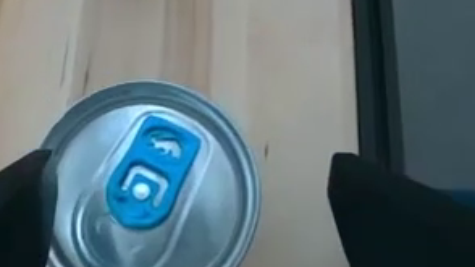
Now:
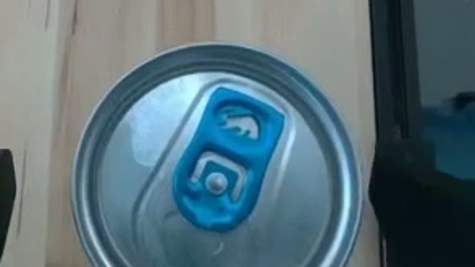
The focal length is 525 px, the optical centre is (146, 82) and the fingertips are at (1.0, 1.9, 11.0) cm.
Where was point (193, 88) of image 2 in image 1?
[132, 116]
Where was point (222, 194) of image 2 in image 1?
[145, 200]
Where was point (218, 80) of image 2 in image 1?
[151, 110]
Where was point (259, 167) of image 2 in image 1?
[177, 180]
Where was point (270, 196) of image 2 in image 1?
[185, 203]
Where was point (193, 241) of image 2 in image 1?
[120, 238]
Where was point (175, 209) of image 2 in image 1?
[106, 210]
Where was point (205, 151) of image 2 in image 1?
[135, 165]
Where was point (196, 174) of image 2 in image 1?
[126, 183]
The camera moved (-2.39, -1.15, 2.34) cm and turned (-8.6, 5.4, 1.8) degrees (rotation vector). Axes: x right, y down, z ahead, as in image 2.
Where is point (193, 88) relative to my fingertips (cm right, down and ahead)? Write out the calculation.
Same point in image 1: (132, 116)
Lens distortion: small
Corrected for the turn = (132, 116) rotated by (8.6, -5.4, -1.8) degrees = (82, 38)
Disparity in x = 82 − 193 = -111 px
Pixels from centre = 82 − 146 = -64 px
Depth = (focal length × move right − pixels from centre × move ahead) ÷ disparity = (525 × (-2.39) − (-64) × 2.34) ÷ (-111) = (-1254.75 − (-149.76)) ÷ (-111) = -1104.99 ÷ (-111) = 10.0 cm
Right of the camera = (x − centre x) × depth ÷ focal length = (193 − 146) × 10.0 ÷ 525 = 0.9 cm
Down from the camera = (y − centre y) × depth ÷ focal length = (88 − 82) × 10.0 ÷ 525 = 0.1 cm
From the fingertips = (right, down, depth) − fingertips = (0.9, 0.1, 10.0) − (1.0, 1.9, 11.0) = (-0.1, -1.8, -1.0) cm
Would the fingertips close on that exact spot? no
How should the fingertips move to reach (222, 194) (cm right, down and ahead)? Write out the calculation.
Same point in image 1: (145, 200)
Lens distortion: small
Corrected for the turn = (145, 200) rotated by (8.6, -5.4, -1.8) degrees = (98, 120)
Disparity in x = 98 − 222 = -124 px
Pixels from centre = 98 − 146 = -48 px
Depth = (focal length × move right − pixels from centre × move ahead) ÷ disparity = (525 × (-2.39) − (-48) × 2.34) ÷ (-124) = (-1254.75 − (-112.32)) ÷ (-124) = -1142.43 ÷ (-124) = 9.2 cm
Right of the camera = (x − centre x) × depth ÷ focal length = (222 − 146) × 9.2 ÷ 525 = 1.3 cm
Down from the camera = (y − centre y) × depth ÷ focal length = (194 − 82) × 9.2 ÷ 525 = 2.0 cm
From the fingertips = (right, down, depth) − fingertips = (1.3, 2.0, 9.2) − (1.0, 1.9, 11.0) = (0.3, 0.1, -1.8) cm
Would the fingertips close on that exact spot? yes
